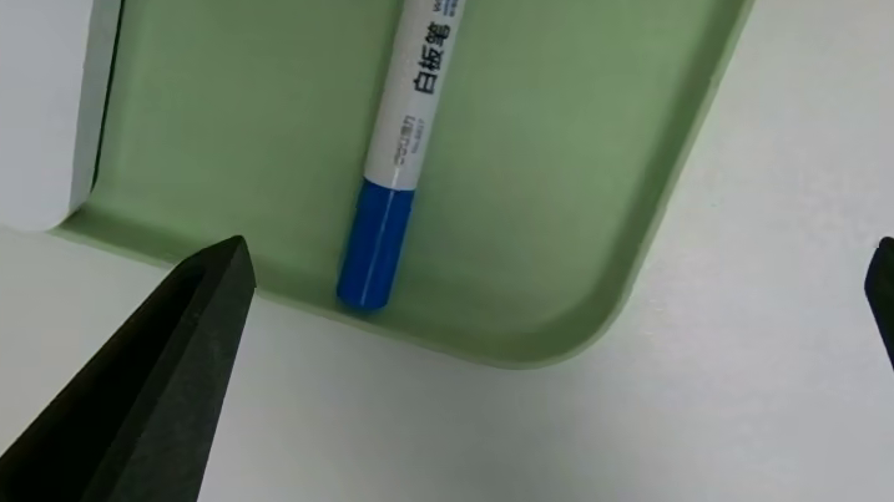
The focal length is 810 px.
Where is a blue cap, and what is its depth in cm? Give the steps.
Pixel: (377, 233)
Endpoints: (359, 309), (388, 189)
Size in pixels = sqrt((388 - 359)**2 + (309 - 189)**2) = 123 px
True size ~ 3.7 cm
Depth = focal length * true size / size in pixels = 810 * 3.7 / 123 = 24.4 cm
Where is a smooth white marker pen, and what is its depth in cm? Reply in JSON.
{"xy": [394, 181], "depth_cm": 22.8}
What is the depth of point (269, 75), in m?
0.23
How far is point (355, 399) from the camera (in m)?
0.27
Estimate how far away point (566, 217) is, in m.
0.25
